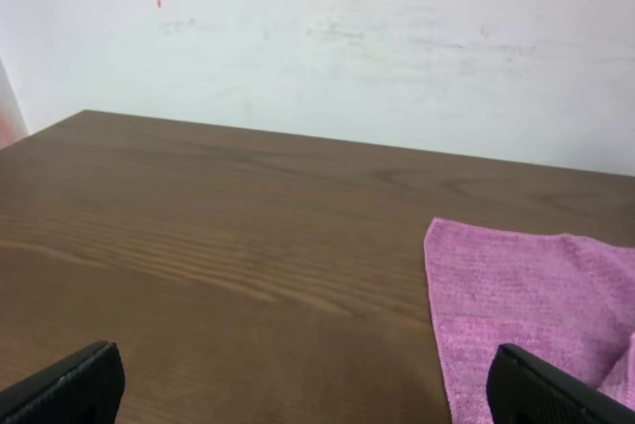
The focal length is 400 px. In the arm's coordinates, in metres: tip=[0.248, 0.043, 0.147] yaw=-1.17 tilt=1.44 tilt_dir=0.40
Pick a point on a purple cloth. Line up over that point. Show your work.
Purple cloth: at (574, 296)
Going straight down, the gripper lands: below the image
Error right in the image ≈ 0.245 m
Error up in the image ≈ 0.194 m
Image right, in the arm's axes = (cos(yaw), sin(yaw)) = (cos(-1.17), sin(-1.17)) = (0.390, -0.921)
Image up, in the arm's axes = (-sin(yaw), cos(yaw)) = (0.921, 0.390)
Move = error right * image right + error up * image up = 0.245 * (0.390, -0.921) + 0.194 * (0.921, 0.390) = (0.274, -0.150) m
Target = tip + move = (0.248, 0.043) + (0.274, -0.150) = (0.522, -0.107) m
Length of the move = sqrt(0.274^2 + (-0.150)^2) = 0.312 m
Lined up before the move (within 0.02 m)? 0.312 >= 0.02, so no
